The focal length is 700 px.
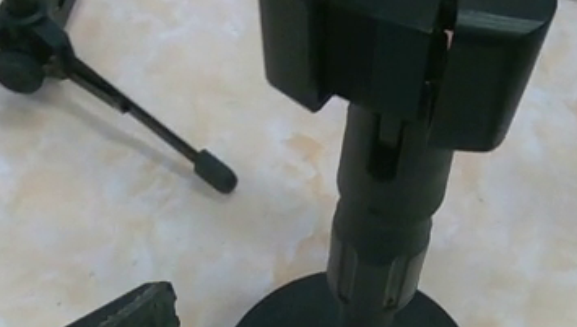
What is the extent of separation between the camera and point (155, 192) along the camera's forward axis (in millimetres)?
342

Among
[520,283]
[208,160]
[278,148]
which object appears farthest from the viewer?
[278,148]

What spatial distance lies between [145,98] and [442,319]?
7.55 inches

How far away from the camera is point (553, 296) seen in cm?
30.3

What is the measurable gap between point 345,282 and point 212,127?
0.202m

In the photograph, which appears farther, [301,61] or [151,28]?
[151,28]

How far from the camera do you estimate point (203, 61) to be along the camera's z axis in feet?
1.288

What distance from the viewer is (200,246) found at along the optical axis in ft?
1.063

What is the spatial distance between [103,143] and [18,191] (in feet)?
0.146

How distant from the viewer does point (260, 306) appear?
0.967ft

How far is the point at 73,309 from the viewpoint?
1.008ft

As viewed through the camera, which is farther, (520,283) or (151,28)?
(151,28)

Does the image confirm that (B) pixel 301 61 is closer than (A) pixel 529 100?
Yes

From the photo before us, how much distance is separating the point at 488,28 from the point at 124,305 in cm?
8.5

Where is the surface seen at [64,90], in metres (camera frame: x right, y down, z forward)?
(-0.114, -0.037, 0.382)

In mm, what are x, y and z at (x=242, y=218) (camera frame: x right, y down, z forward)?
(-20, 26, 332)

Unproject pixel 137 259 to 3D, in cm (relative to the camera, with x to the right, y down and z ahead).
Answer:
(-6.6, 4.3, 32.1)

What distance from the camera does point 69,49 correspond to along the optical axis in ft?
1.174

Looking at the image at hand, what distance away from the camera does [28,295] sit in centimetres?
31.2

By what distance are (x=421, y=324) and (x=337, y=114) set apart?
0.416 ft

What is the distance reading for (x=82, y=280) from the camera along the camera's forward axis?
316 mm

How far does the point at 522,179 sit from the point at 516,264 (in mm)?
49

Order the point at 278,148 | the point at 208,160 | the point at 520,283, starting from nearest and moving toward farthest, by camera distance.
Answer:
the point at 520,283
the point at 208,160
the point at 278,148
